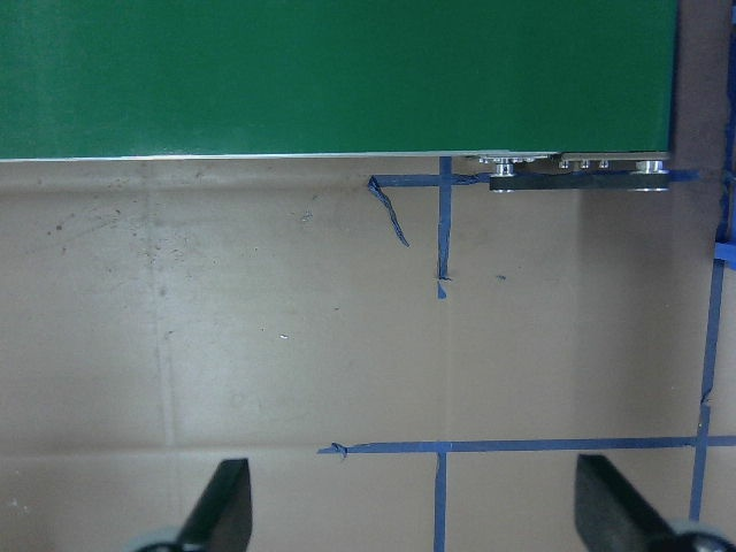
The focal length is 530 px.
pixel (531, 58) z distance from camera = 36.9 cm
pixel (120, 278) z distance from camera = 46.2 cm
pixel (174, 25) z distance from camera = 36.5 cm
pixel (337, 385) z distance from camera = 47.8 cm
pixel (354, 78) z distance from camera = 37.0 cm
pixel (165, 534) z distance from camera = 50.0 cm
